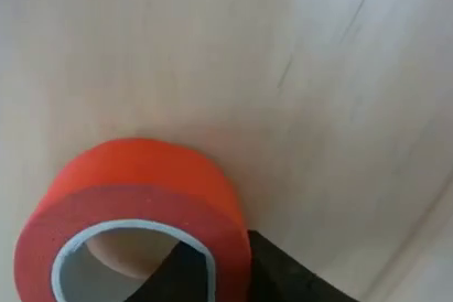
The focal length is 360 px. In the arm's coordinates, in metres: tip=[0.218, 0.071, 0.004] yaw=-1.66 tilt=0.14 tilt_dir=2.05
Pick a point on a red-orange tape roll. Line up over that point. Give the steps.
Red-orange tape roll: pixel (130, 238)
Going straight down, the gripper lands at: (224, 246)
Error right in the image ≈ -0.027 m
Error up in the image ≈ 0.004 m
Image right, in the arm's axes = (cos(yaw), sin(yaw)) = (cos(-1.66), sin(-1.66)) = (-0.089, -0.996)
Image up, in the arm's axes = (-sin(yaw), cos(yaw)) = (0.996, -0.089)
Move = error right × image right + error up × image up = -0.027 × (-0.089, -0.996) + 0.004 × (0.996, -0.089) = (0.006, 0.027) m
Goal = tip + move = (0.218, 0.071) + (0.006, 0.027) = (0.224, 0.098) m
Distance to move = √(0.006² + 0.027²) = 0.028 m
Lined up already (within 0.02 m)? 0.028 ≥ 0.02, so no
